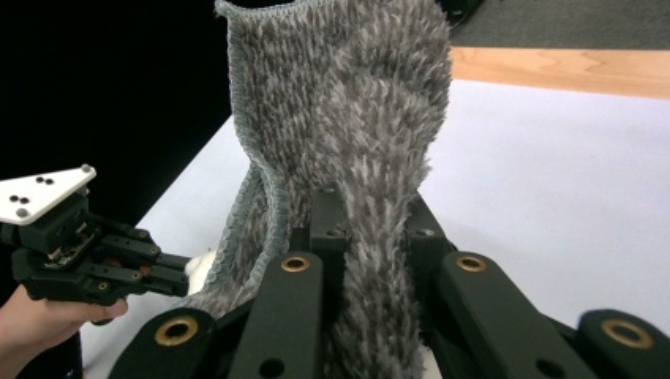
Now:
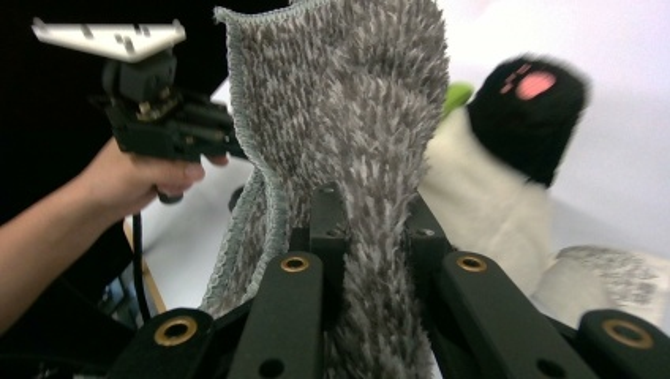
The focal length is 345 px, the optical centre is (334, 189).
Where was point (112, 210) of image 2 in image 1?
[34, 346]
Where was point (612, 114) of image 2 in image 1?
[532, 231]
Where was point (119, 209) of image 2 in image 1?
[41, 344]
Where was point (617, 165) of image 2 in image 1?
[540, 287]
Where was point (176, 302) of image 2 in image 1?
out of view
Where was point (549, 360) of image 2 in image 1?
on the gripper
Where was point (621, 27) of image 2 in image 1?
[534, 140]
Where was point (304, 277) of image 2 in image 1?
on the gripper
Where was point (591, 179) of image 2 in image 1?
hidden
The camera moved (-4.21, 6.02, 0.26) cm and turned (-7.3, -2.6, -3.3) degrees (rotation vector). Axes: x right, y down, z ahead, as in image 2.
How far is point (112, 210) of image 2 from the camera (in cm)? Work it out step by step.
In image 1: (34, 346)
Lens distortion: small
Without the rotation = (34, 346) rotated by (7.3, 2.6, 3.3) degrees = (66, 276)
Parallax in y = 276 - 210 = 66 px
Pixels from centre = 276 - 189 = 87 px
Depth = (focal length * move down - pixels from centre * move ahead) / parallax = (345 * 6.02 - 87 * 0.26) / 66 = (2076.9 - 22.62) / 66 = 2054.28 / 66 = 31.1 cm
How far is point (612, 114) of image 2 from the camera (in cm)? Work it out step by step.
In image 1: (532, 231)
Lens distortion: small
Without the rotation = (532, 231) rotated by (7.3, 2.6, 3.3) degrees = (550, 199)
Parallax in y = 199 - 114 = 85 px
Pixels from centre = 199 - 189 = 10 px
Depth = (focal length * move down - pixels from centre * move ahead) / parallax = (345 * 6.02 - 10 * 0.26) / 85 = (2076.9 - 2.6) / 85 = 2074.3 / 85 = 24.4 cm
